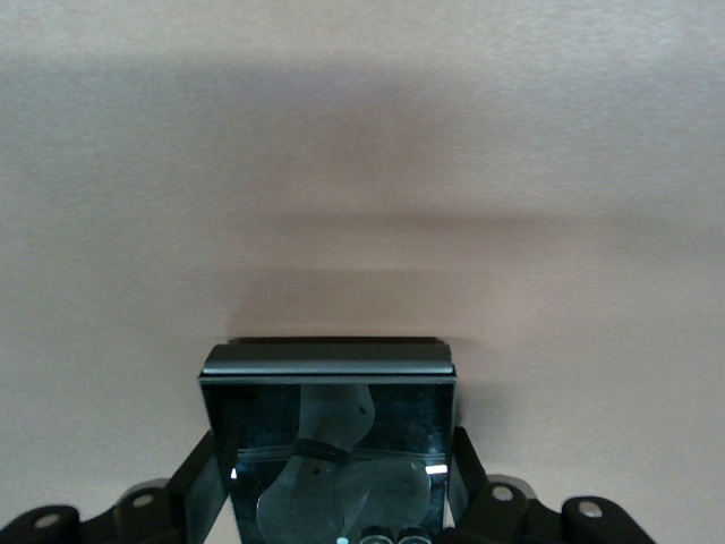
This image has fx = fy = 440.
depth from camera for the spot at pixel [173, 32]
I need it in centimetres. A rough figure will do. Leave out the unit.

10

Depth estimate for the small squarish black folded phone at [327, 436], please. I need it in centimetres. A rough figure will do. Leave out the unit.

13

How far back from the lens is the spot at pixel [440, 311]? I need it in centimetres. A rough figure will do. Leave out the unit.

13

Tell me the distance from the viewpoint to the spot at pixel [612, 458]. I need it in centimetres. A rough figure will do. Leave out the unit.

15

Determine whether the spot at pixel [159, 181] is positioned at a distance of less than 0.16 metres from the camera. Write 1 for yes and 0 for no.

1

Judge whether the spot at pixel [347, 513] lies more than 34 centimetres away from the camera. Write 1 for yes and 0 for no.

0

